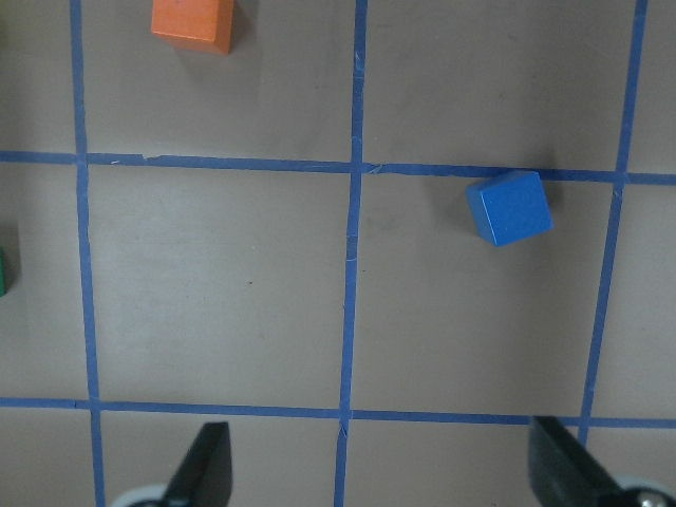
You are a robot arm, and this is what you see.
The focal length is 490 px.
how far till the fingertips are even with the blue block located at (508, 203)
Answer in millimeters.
It's 244mm.
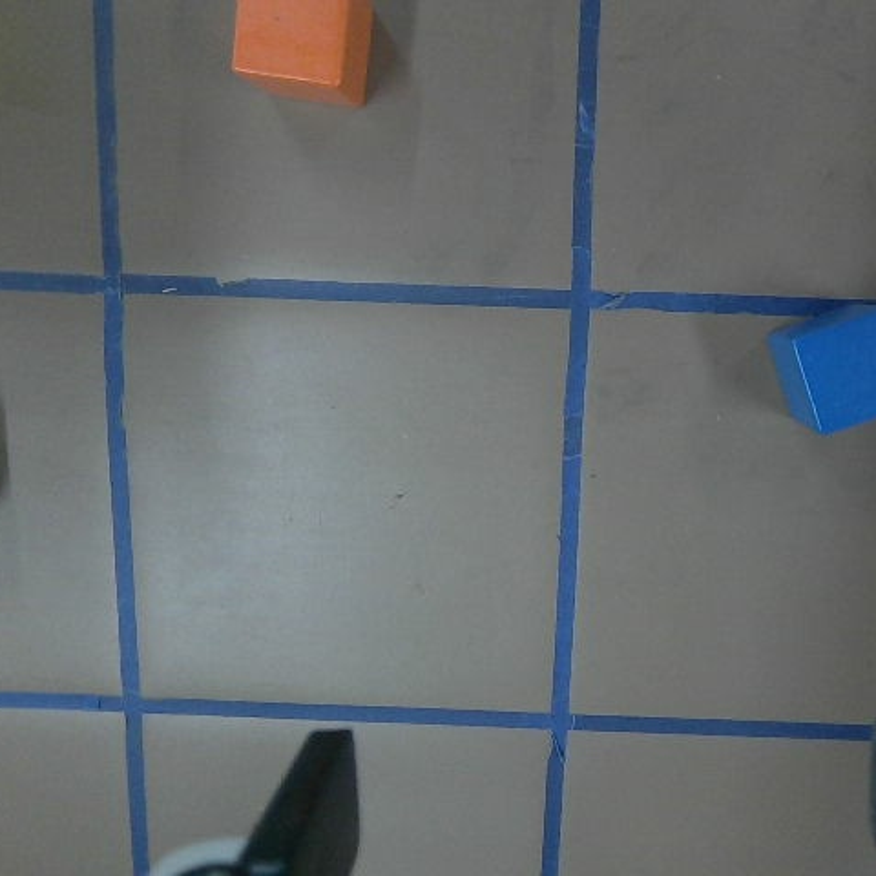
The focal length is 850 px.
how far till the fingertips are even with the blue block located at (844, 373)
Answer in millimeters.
It's 247mm.
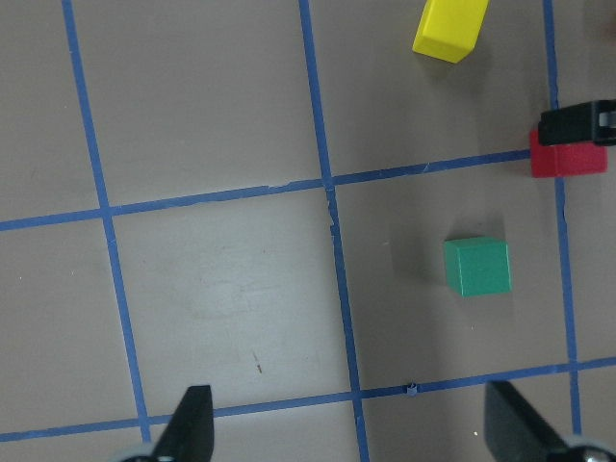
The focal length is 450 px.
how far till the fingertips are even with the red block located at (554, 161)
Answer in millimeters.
It's 272mm.
